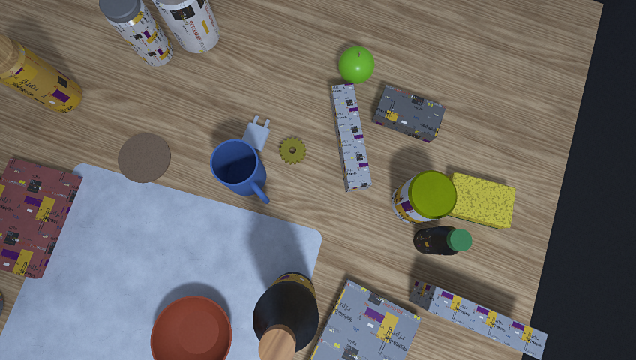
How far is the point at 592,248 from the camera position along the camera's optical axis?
4.381ft

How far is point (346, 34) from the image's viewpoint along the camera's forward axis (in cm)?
66.4

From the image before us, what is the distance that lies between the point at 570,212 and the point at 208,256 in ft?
4.749

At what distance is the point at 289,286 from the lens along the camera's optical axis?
0.387 metres

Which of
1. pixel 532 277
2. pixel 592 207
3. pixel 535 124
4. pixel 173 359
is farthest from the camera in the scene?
pixel 592 207

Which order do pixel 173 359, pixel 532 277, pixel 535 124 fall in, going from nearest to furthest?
pixel 173 359, pixel 532 277, pixel 535 124

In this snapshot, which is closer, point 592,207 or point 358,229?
point 358,229

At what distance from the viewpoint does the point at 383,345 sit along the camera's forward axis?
532 mm

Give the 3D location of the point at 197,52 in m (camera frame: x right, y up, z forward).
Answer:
(-0.230, 0.243, 0.639)

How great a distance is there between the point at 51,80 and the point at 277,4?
0.421 meters

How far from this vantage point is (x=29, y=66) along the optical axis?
0.501 meters

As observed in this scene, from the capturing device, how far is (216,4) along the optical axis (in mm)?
668

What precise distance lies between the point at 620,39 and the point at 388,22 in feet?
5.031

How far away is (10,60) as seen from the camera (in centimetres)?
47.3

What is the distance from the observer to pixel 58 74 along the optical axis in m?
0.562

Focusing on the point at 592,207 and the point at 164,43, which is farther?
the point at 592,207

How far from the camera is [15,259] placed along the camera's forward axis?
54.9 cm

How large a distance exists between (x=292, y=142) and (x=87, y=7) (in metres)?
0.494

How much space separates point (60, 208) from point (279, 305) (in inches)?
18.07

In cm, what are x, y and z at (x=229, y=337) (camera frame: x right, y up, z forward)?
(-14.0, -24.7, 52.6)

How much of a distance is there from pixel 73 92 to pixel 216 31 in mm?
275

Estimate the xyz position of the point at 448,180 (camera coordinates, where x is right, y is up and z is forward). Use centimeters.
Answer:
(19.4, -0.1, 50.0)
